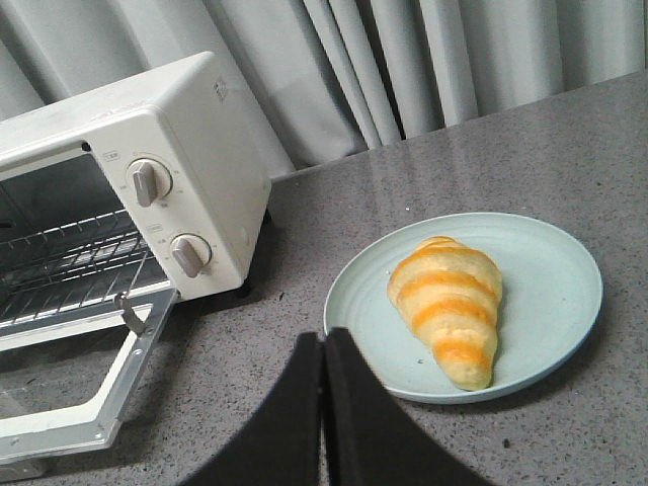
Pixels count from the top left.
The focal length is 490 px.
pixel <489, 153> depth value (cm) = 58
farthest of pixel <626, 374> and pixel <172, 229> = pixel <172, 229>
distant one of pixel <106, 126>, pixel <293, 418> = pixel <106, 126>
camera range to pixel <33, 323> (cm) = 50
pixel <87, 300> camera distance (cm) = 50
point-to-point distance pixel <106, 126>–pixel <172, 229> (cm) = 10
